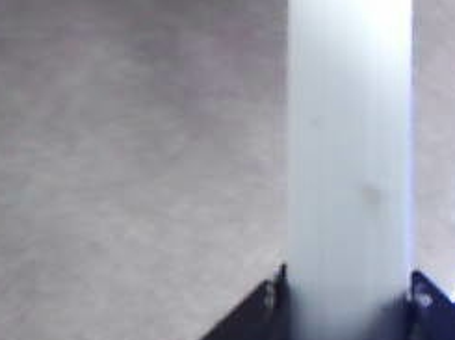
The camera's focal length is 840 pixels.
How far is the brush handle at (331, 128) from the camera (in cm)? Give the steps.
Real size ≈ 1.7 cm
Edge pixels: (288, 128), (410, 130)
Apparent size = √((410 − 288)² + (130 − 128)²) = 122 px
Distance = focal length × real size ÷ apparent size = 840 × 1.7 ÷ 122 = 11.7 cm
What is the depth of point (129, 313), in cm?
25.0
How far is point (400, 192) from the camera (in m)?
0.117
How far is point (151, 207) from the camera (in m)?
0.248
